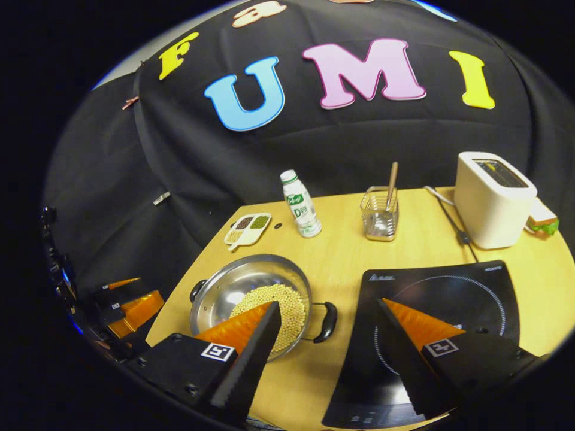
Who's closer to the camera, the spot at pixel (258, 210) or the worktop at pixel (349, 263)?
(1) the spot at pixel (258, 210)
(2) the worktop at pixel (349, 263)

2

